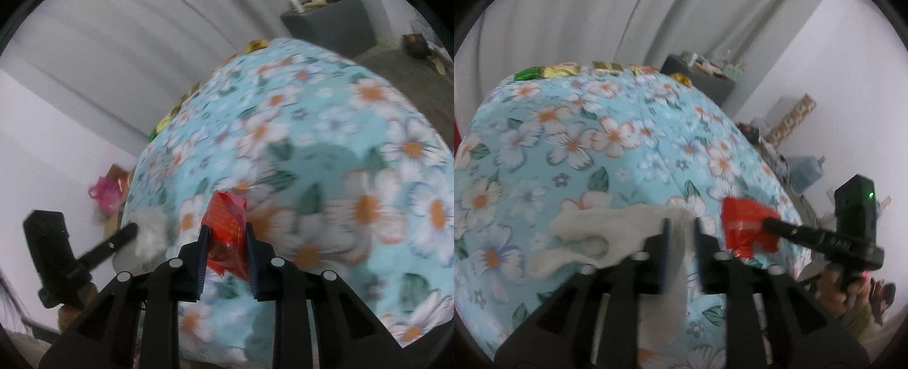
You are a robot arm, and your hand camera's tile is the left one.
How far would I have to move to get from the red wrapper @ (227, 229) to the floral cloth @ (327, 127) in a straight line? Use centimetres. 12.6
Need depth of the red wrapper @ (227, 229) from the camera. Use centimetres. 11.0
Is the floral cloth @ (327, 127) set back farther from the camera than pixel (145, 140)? no
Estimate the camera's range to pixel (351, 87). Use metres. 0.129
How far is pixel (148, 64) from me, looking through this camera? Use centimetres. 80.3
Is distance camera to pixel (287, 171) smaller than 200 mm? yes
